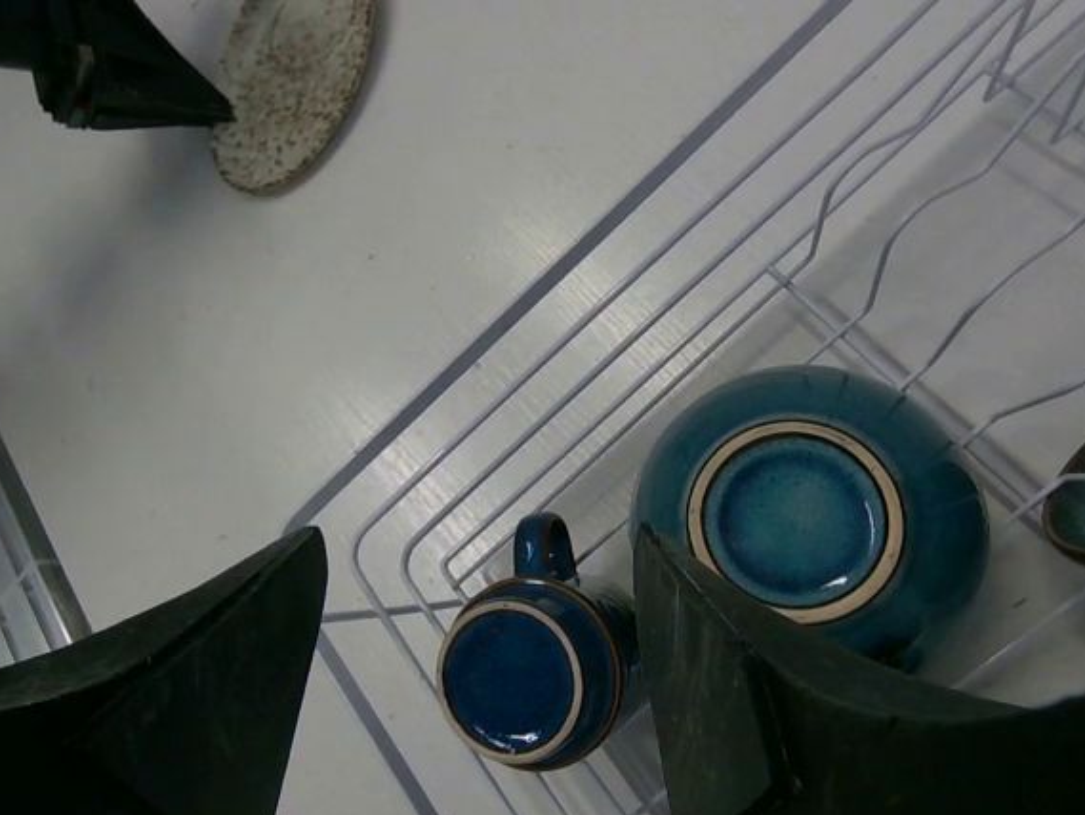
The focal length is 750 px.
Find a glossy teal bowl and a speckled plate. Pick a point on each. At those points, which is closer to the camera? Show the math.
Glossy teal bowl: pixel (803, 478), depth ≈ 22.2 cm
Speckled plate: pixel (294, 58), depth ≈ 47.4 cm
Comparison: 22.2 < 47.4
Answer: glossy teal bowl
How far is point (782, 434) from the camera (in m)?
0.226
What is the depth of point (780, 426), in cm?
22.7
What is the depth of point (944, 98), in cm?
31.6
